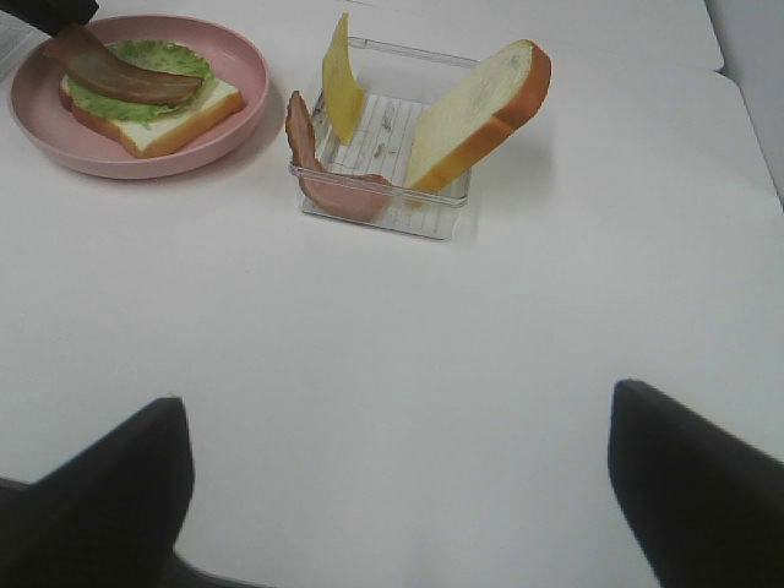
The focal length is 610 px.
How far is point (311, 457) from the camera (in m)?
0.354
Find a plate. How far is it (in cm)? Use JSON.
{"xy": [77, 147], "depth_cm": 49.0}
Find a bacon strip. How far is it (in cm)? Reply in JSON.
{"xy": [75, 48], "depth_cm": 50.5}
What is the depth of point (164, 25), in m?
0.577
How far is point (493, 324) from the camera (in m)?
0.427
